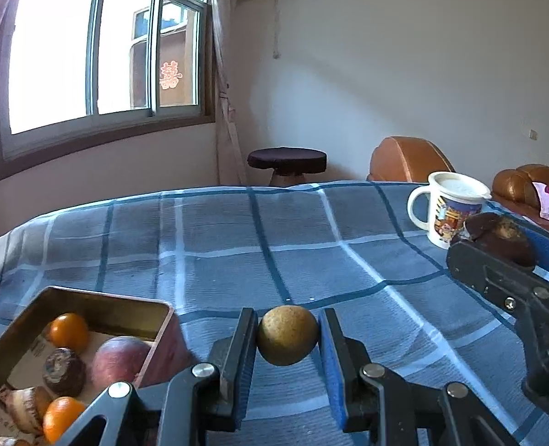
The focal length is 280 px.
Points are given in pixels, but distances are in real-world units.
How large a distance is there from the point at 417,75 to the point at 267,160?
4.988ft

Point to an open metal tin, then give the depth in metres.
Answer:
(108, 308), 0.196 metres

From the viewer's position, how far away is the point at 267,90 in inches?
94.33

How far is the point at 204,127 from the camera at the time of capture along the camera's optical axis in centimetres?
217.1

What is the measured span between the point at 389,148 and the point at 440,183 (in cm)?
124.6

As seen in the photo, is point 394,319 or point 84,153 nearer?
point 394,319

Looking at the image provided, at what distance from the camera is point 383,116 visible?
7.242 feet

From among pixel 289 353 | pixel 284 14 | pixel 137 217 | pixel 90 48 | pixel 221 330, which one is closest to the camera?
pixel 289 353

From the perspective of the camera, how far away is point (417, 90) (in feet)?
6.637

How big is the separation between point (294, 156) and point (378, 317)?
193.9cm

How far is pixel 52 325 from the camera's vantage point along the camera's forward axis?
171mm

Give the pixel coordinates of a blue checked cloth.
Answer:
(236, 249)

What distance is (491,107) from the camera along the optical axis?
1.834 meters

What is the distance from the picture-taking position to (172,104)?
1.918 meters

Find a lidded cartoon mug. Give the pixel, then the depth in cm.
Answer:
(449, 214), 33.8 cm

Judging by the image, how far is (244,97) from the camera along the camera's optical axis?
8.072 feet

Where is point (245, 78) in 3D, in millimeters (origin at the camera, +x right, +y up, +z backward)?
(-282, 1363, -2387)

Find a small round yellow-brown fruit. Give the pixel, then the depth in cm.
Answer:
(287,336), 10.2 cm

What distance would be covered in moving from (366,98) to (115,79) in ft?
6.384

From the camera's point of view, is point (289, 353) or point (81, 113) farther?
point (81, 113)

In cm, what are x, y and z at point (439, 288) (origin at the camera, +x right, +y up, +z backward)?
(18.9, -7.2, -27.6)

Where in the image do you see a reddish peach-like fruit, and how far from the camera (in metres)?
[120, 360], 0.132 metres
